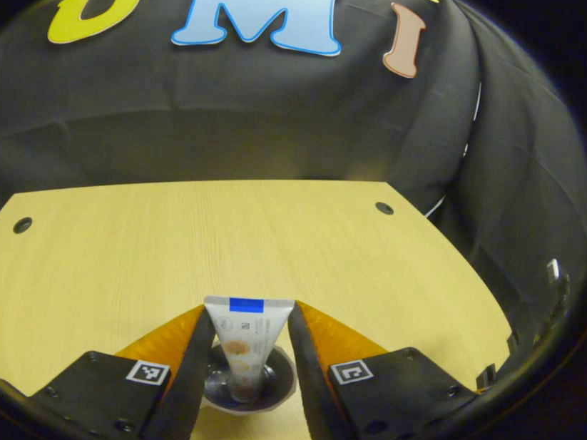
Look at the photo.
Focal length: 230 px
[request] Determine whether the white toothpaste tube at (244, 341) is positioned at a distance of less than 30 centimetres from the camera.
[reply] Yes.
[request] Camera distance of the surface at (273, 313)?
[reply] 12.2 centimetres.
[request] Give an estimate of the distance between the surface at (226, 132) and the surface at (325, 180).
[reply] 33.1 centimetres.
